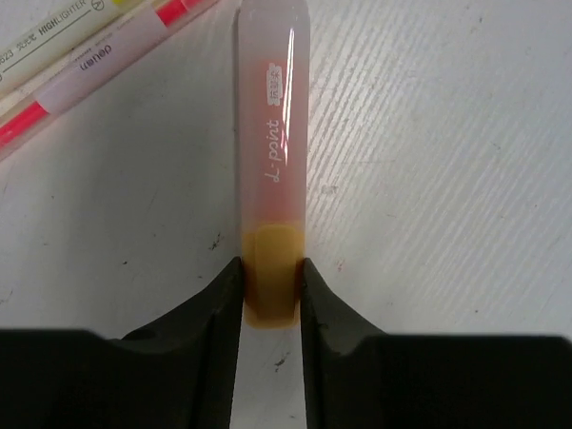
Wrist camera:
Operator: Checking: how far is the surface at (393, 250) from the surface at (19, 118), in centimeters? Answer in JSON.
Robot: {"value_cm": 14.3}
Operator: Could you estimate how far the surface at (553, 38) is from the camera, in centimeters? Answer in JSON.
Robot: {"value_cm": 13.5}
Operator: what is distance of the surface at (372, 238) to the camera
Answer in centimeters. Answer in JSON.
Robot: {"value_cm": 14.9}
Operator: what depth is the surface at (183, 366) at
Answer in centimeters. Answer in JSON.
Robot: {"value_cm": 6.0}
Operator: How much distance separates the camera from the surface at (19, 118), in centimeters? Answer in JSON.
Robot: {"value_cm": 12.4}
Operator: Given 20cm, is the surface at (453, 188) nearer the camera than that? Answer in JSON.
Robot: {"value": true}
